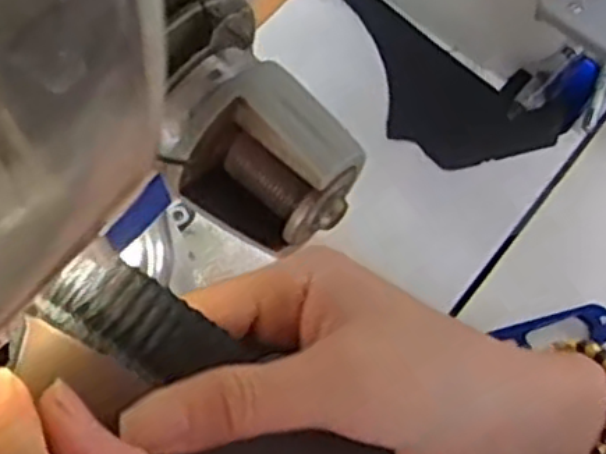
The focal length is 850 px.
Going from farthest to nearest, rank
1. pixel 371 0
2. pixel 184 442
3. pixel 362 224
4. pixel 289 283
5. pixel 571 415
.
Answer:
pixel 371 0, pixel 362 224, pixel 571 415, pixel 289 283, pixel 184 442

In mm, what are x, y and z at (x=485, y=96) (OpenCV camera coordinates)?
(103, -74, 472)

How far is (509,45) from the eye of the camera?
47.3 cm

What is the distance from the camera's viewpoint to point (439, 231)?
1.462 ft

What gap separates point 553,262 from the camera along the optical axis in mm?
436

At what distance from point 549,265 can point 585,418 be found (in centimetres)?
16.9

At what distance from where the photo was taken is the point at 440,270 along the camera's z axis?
441mm

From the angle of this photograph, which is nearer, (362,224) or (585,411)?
(585,411)

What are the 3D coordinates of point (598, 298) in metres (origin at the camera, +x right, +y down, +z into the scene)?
(0.153, 0.038, 0.427)

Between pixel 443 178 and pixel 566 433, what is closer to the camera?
pixel 566 433

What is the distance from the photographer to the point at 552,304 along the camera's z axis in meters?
0.431

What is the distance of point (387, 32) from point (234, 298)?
276 millimetres

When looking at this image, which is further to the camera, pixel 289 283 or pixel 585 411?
pixel 585 411

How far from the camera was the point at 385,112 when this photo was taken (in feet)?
1.526

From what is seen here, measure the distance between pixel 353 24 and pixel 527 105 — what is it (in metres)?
0.110

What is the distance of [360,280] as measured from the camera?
25.1 cm

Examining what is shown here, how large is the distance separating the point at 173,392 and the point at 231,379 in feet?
0.048

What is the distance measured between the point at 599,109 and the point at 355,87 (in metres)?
0.135

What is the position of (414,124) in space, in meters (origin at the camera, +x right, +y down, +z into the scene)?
(0.061, -0.056, 0.459)

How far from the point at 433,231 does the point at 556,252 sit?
0.066 m

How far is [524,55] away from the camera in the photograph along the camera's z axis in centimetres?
47.3

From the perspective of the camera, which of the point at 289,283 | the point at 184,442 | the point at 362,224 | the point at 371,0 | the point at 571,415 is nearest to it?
the point at 184,442

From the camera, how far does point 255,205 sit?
11.1 cm
